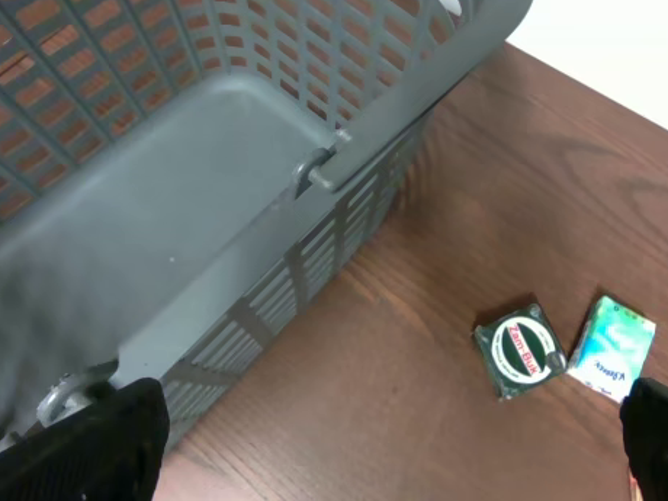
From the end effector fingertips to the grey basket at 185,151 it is 17 inches.
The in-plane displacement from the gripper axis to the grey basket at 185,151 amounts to 8 inches to the left and 2 inches down.
